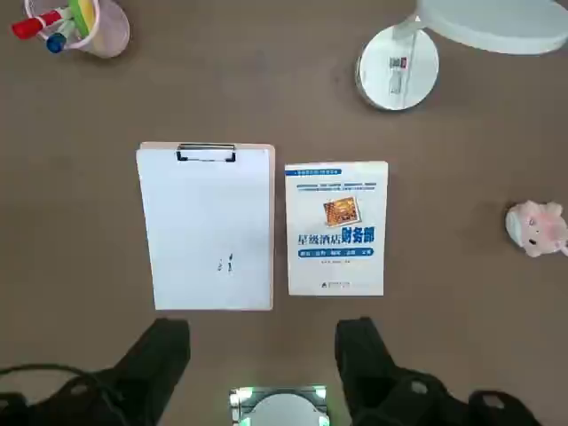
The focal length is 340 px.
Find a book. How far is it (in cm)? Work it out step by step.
Position in the image: (335, 200)
Edges: (336, 163), (336, 295)
Size in the image = 295 − 163 = 132 px
Actual size ≈ 24.3 cm
Depth = focal length × actual size ÷ size in the image = 340 × 24.3 ÷ 132 = 62.6 cm
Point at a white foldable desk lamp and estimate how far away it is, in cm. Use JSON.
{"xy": [399, 62], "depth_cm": 50.8}
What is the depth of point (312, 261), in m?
0.62
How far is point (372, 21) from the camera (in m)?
0.52
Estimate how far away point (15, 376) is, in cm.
69.8
